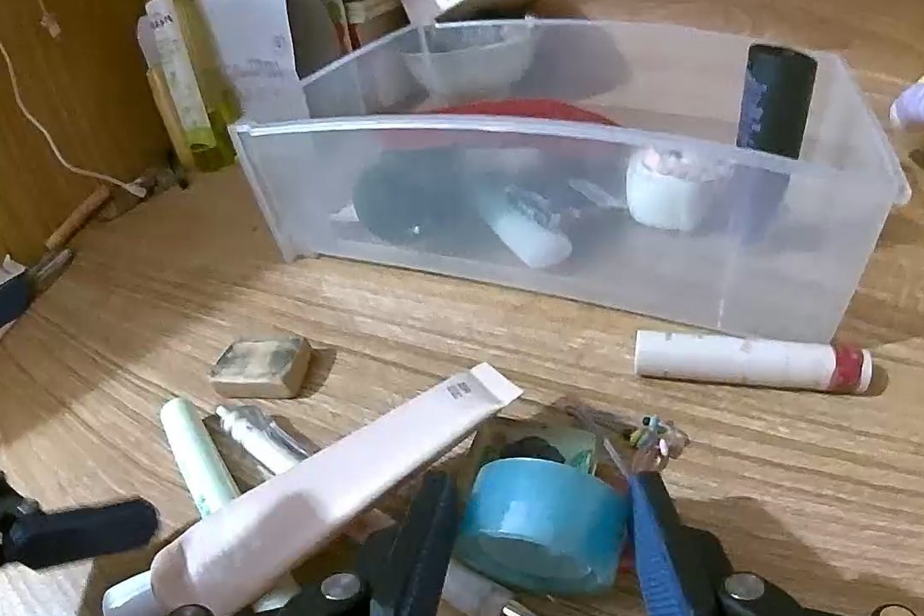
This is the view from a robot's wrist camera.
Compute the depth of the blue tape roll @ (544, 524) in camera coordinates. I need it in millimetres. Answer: 102 mm or so.
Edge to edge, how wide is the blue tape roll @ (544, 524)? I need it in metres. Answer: Something like 0.035 m.
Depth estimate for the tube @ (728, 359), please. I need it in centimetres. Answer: Roughly 16.1 cm.
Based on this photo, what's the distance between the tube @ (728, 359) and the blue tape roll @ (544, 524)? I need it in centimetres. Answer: Best guess: 9.0 cm.
